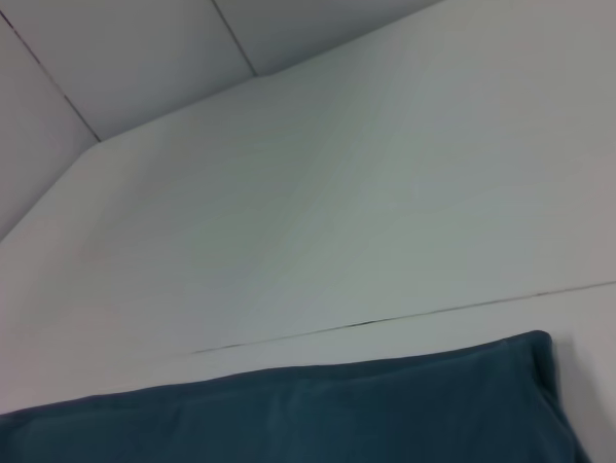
**Question:** For the log: distance between the spot at pixel (x=599, y=288) and the blue shirt seen at (x=283, y=426), in mm? Reply in plain English.
**Answer:** I get 194 millimetres.

**Question:** How much is the distance from the spot at pixel (x=200, y=235) to the spot at pixel (x=461, y=206), in mm? Reply in plain English.
**Answer:** I'd say 292 millimetres.

**Question:** How far away from the viewer does the blue shirt seen at (x=283, y=426) sit, in mm? Reply in plain English.
**Answer:** Somewhere near 371 millimetres.

**Question:** What depth would a depth sensor at the camera report for the spot at pixel (x=599, y=288), in mm? Reply in plain English.
**Answer:** Close to 340 millimetres.

**Question:** Of the spot at pixel (x=42, y=13) and the spot at pixel (x=218, y=310), which sits deeper in the scene? Reply in plain English.
**Answer:** The more distant is the spot at pixel (x=42, y=13).

**Question:** farther from camera: the spot at pixel (x=200, y=235) than the spot at pixel (x=390, y=166)?
**Answer:** yes

**Question:** Would the spot at pixel (x=461, y=206) be farther from the viewpoint than the spot at pixel (x=544, y=382)?
**Answer:** yes

**Question:** how far away is the spot at pixel (x=544, y=382) from the spot at pixel (x=390, y=166)
[mm] Reply in plain English.
**Answer:** 289 millimetres

